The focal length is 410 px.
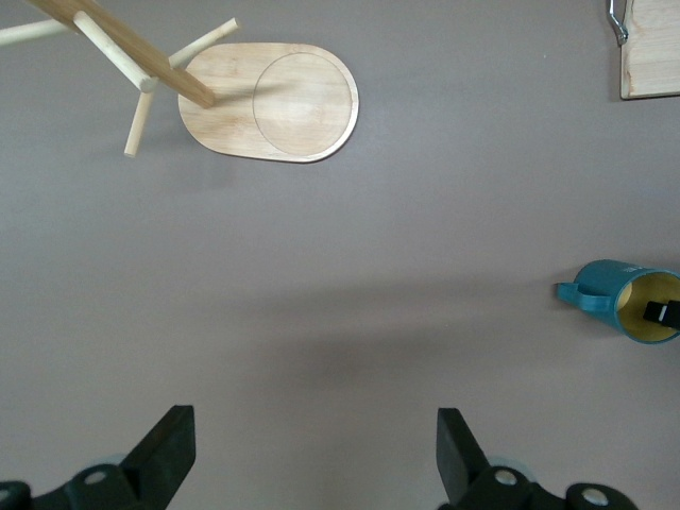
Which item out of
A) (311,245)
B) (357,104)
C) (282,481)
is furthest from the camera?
(282,481)

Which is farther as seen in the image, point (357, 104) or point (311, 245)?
point (311, 245)

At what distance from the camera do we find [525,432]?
1.809 ft

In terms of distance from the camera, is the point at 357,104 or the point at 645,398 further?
the point at 645,398

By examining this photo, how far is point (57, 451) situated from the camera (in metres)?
0.580

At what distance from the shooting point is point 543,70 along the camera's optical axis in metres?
0.486

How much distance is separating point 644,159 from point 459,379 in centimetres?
35.5

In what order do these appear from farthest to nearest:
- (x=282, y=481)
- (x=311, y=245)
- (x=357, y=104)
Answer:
(x=282, y=481) → (x=311, y=245) → (x=357, y=104)

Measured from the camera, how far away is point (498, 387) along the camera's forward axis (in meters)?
0.544

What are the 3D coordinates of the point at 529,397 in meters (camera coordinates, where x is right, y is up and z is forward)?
(0.248, -0.184, 0.544)

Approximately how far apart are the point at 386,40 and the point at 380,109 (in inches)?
3.15

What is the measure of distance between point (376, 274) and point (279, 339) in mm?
154

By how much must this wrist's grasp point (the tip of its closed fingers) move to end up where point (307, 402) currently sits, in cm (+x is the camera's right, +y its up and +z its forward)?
(-3.8, -13.1, 39.2)

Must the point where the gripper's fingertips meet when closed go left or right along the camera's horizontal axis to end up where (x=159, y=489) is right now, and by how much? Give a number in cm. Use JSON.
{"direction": "left", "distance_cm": 4.5}

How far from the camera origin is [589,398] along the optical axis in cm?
54.2

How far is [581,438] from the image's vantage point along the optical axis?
21.64 inches

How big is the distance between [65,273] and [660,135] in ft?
2.530

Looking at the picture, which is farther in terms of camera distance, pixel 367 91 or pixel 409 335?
pixel 409 335

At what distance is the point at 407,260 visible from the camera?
0.524 m

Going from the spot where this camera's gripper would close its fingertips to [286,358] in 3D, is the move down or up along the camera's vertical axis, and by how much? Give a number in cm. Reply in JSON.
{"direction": "down", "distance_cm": 7.0}

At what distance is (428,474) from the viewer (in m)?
0.566

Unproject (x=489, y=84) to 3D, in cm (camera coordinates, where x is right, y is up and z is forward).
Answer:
(17.5, 21.0, 49.1)

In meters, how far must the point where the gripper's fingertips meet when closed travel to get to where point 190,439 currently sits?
0.048

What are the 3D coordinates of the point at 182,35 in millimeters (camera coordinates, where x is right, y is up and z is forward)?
(-196, 272, 496)

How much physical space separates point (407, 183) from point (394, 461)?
14.84 inches

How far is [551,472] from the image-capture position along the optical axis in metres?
0.558

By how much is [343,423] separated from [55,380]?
403 mm
